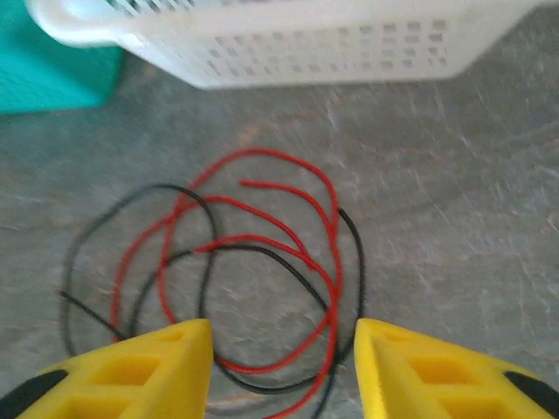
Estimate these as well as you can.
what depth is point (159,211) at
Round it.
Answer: 25 cm
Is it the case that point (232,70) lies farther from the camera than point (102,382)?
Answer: yes
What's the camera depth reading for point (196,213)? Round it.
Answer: 24 cm
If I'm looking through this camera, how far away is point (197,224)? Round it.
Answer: 24 cm
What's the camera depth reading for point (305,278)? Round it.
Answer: 21 cm
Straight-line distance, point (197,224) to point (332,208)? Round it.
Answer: 9 cm
